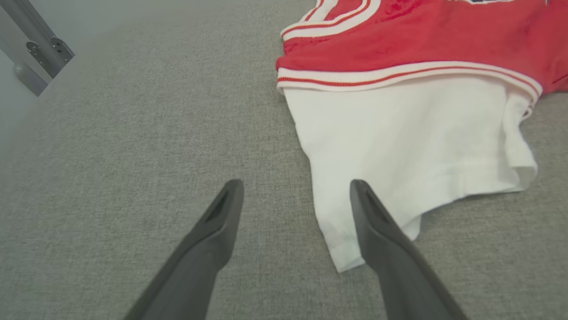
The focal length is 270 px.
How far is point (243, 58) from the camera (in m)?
0.23
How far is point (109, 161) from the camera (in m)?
0.18
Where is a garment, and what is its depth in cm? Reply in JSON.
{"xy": [420, 65], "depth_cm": 16.8}
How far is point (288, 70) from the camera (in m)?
0.18
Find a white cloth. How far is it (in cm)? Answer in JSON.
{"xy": [420, 136], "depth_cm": 13.8}
